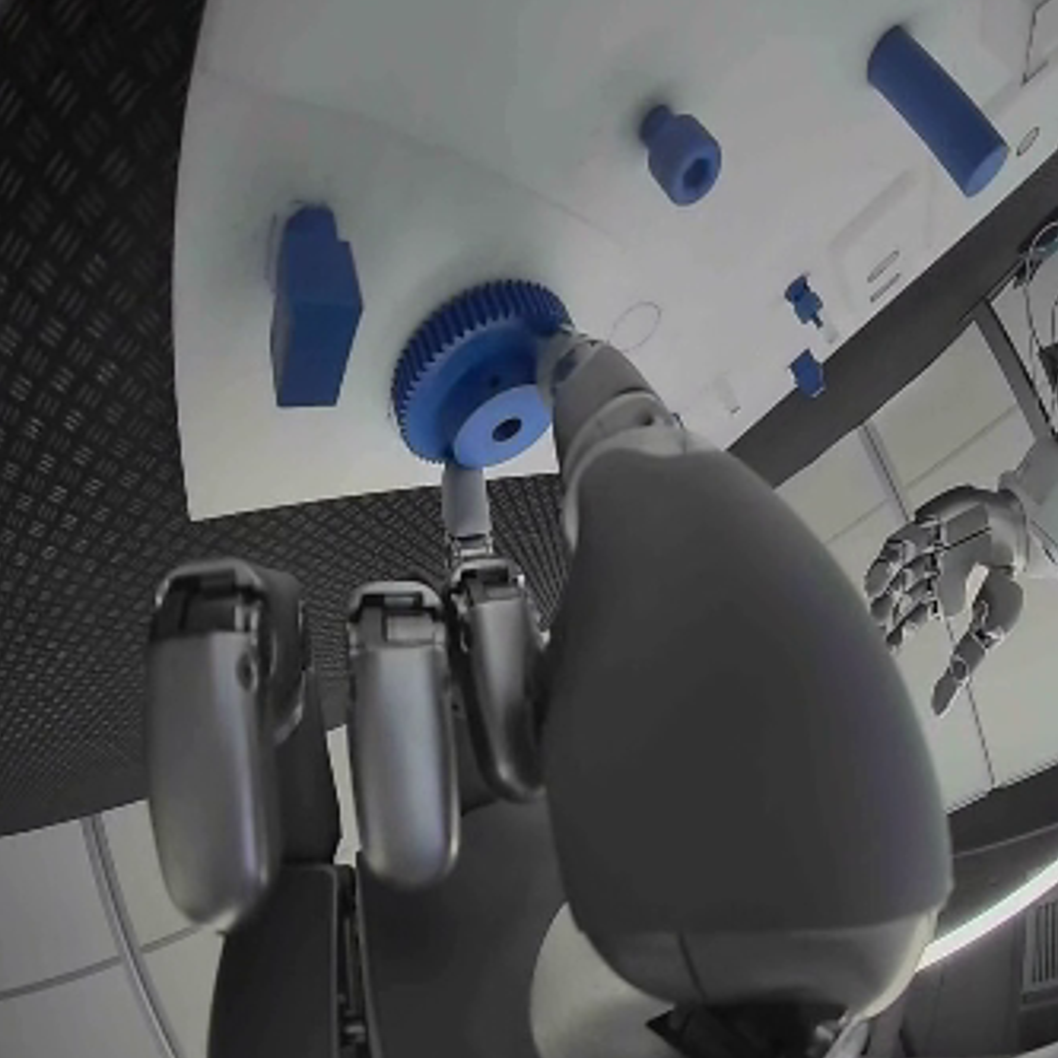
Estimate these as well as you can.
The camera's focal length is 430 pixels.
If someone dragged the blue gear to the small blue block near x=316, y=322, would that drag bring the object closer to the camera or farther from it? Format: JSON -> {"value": "closer"}
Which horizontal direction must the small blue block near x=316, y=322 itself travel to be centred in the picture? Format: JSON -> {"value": "right"}
